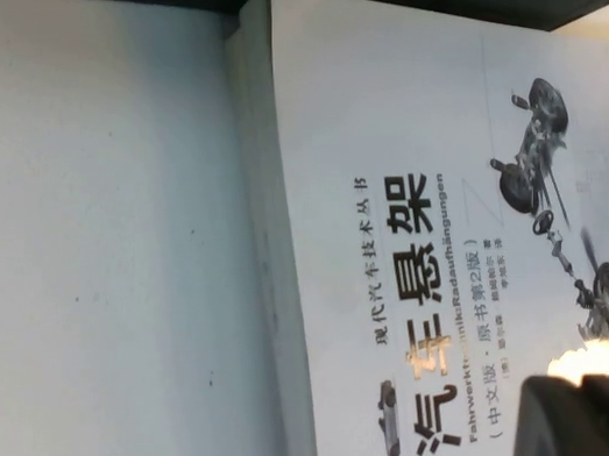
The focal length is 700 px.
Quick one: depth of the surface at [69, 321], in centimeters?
about 23.9 cm
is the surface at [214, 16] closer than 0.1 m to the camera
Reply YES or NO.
NO
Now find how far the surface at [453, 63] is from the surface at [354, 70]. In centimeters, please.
about 5.7 cm
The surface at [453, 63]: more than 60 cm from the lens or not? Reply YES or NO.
NO
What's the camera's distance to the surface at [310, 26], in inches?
about 10.9 in
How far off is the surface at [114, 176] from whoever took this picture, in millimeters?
about 261 mm
